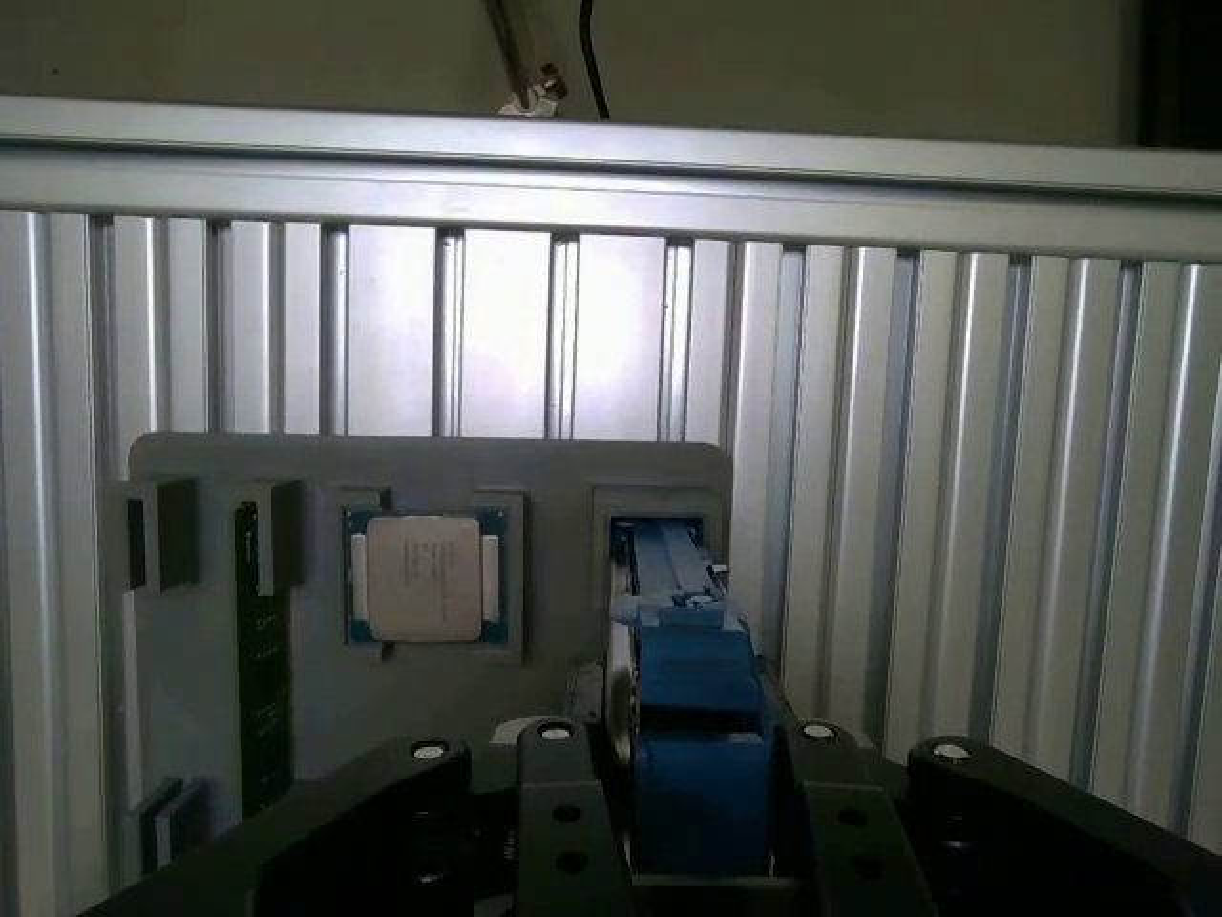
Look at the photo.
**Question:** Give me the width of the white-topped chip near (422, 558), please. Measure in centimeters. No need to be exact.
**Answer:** About 4 cm.

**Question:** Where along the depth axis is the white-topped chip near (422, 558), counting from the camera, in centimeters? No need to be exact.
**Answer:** 25 cm, roughly.

